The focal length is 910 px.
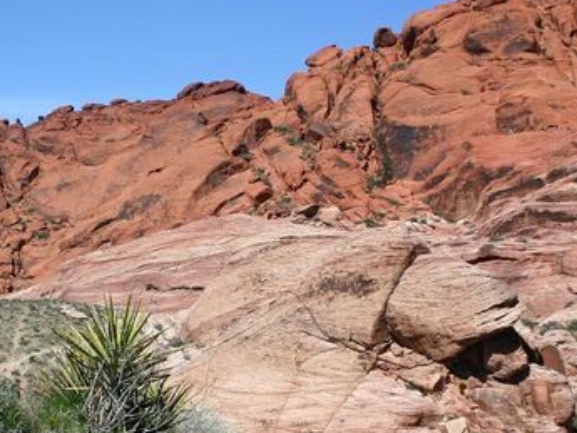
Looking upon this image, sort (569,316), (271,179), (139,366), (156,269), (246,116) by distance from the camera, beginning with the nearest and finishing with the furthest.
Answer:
(139,366)
(569,316)
(156,269)
(271,179)
(246,116)

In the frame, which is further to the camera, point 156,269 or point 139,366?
point 156,269

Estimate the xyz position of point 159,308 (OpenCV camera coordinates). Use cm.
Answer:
(-554, 397, 3854)

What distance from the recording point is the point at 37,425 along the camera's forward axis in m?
11.4

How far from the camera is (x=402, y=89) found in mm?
65269

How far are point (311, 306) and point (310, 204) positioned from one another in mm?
27986

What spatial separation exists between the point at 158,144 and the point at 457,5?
2522cm

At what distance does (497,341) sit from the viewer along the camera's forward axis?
2488 centimetres

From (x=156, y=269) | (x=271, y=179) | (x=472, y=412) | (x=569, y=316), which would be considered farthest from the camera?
(x=271, y=179)

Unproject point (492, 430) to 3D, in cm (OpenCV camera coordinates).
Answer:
(540, 568, 2377)

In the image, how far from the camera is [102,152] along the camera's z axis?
7886 centimetres

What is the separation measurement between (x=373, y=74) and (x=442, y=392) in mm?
51494

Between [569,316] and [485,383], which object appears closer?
[485,383]

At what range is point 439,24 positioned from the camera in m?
70.1

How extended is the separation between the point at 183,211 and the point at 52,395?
42827 millimetres

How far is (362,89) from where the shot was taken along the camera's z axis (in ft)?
228

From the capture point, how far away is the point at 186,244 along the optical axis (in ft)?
152

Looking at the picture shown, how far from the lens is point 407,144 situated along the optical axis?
62.5m

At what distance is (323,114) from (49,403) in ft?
192

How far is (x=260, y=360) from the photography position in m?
23.8

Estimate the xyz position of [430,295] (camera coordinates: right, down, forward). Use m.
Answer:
(3.88, 2.17, 24.79)

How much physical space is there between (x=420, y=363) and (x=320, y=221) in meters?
25.3

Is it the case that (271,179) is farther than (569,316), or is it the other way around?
(271,179)
